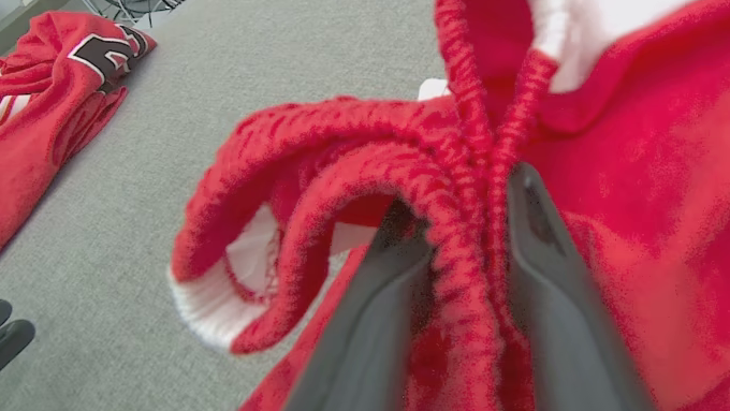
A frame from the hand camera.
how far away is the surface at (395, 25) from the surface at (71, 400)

approx. 22.1 cm

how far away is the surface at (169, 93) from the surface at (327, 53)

approx. 13.5 cm

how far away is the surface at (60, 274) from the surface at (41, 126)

approx. 13.0 cm

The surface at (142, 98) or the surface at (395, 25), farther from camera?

the surface at (142, 98)

